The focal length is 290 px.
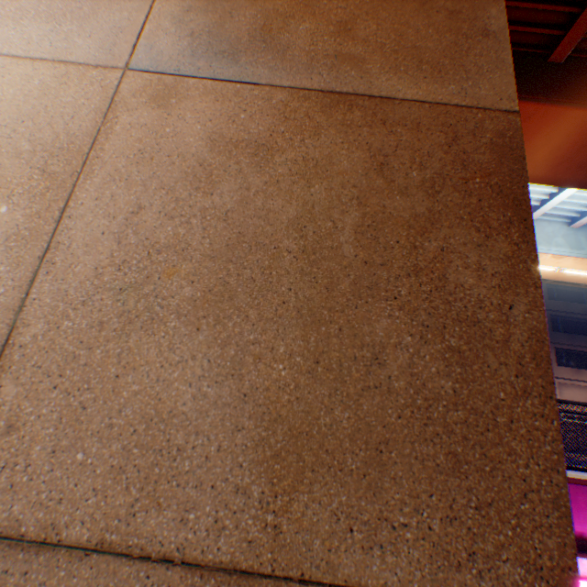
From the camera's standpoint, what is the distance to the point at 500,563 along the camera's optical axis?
2.22ft

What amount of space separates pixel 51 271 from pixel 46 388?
34 centimetres

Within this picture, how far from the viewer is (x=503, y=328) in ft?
2.77

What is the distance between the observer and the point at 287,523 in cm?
70

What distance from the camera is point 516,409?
30.7 inches

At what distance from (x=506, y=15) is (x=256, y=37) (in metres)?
7.85

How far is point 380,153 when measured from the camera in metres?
1.03

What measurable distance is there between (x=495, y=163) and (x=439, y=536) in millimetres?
1135

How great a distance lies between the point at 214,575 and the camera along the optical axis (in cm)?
66

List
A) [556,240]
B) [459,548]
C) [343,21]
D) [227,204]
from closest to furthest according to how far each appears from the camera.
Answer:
[459,548] < [227,204] < [343,21] < [556,240]

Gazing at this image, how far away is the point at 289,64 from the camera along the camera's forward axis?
116 centimetres

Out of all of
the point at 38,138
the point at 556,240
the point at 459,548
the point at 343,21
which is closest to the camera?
the point at 459,548

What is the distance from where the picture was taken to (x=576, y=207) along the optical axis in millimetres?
10547

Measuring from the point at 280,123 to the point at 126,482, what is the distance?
1.19m

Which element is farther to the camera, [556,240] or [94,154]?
[556,240]

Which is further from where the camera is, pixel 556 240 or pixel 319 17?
pixel 556 240

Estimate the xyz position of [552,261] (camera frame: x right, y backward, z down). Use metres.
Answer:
(10.01, -11.34, -1.22)

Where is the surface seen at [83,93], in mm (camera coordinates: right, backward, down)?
(-785, -1100, -751)

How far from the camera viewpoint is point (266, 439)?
75 centimetres

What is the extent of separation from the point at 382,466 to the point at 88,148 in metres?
1.36

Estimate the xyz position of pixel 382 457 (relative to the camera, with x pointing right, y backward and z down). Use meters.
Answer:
(0.22, -0.74, 0.41)

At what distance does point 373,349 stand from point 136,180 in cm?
94

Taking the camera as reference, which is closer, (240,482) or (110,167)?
(240,482)
